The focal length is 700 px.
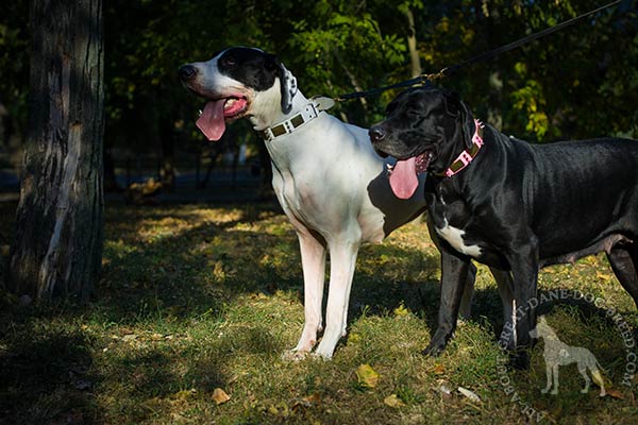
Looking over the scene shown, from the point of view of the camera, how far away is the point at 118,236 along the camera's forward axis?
11.0 metres

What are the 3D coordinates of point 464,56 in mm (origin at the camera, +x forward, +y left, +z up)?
(12961, -2697, 2894)

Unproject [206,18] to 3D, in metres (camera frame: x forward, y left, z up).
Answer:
(13.00, 2.09, 3.62)

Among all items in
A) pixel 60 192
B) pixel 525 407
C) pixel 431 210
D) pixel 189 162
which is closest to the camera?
pixel 525 407

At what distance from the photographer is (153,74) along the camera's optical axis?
16828 millimetres

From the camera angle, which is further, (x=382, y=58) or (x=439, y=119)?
(x=382, y=58)

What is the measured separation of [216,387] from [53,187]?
261cm

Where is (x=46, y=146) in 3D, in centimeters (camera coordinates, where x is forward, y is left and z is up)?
(572, 224, 54)

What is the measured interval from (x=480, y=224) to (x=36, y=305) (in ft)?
11.6

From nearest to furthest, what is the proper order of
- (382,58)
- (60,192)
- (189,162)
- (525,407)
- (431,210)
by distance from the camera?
(525,407) → (431,210) → (60,192) → (382,58) → (189,162)

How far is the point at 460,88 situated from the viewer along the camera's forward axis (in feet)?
54.0

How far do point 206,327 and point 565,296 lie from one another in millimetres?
2851

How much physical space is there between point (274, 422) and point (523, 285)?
1.57 metres

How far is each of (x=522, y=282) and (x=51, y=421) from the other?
2651 mm

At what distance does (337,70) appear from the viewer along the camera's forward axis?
12016 mm

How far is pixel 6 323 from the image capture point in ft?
16.5

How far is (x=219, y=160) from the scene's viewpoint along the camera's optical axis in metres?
44.1

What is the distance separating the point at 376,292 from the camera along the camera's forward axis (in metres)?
6.44

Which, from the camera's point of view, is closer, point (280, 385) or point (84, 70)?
point (280, 385)

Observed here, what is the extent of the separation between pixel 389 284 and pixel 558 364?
297 centimetres

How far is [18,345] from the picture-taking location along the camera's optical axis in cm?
455

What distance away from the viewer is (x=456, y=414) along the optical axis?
3.56m
